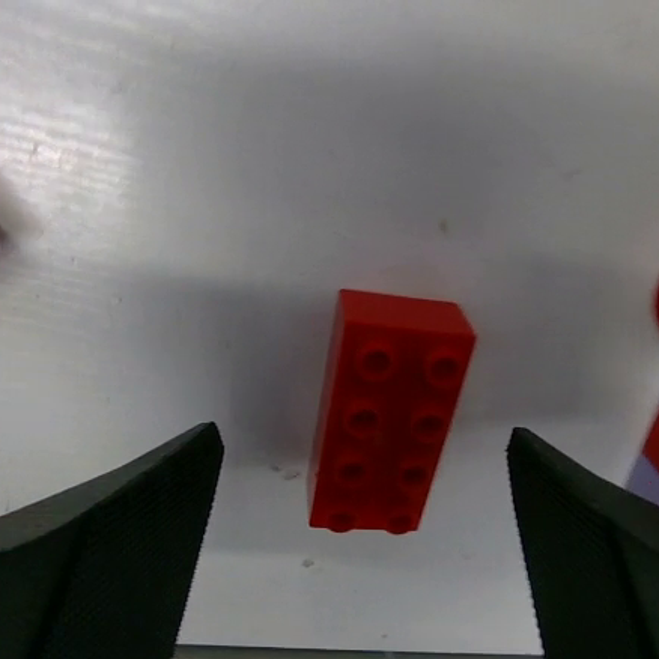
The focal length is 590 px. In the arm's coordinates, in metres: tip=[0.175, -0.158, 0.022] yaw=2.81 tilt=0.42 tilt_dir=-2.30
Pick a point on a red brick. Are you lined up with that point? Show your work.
Red brick: at (390, 409)
Going straight down, the gripper lands at: (361, 434)
Offset right in the picture: about 0.007 m
Offset up in the picture: about 0.011 m
Picture right, in the arm's axes = (cos(yaw), sin(yaw)) = (cos(2.81), sin(2.81)) = (-0.946, 0.326)
Picture up, in the arm's axes = (-sin(yaw), cos(yaw)) = (-0.326, -0.946)
Move = offset right * picture right + offset up * picture up = 0.007 * (-0.946, 0.326) + 0.011 * (-0.326, -0.946) = (-0.010, -0.008) m
Target = tip + move = (0.175, -0.158) + (-0.010, -0.008) = (0.165, -0.166) m
Distance to move = sqrt((-0.010)^2 + (-0.008)^2) = 0.013 m
Lined up (within 0.02 m)? 0.013 < 0.02, so yes
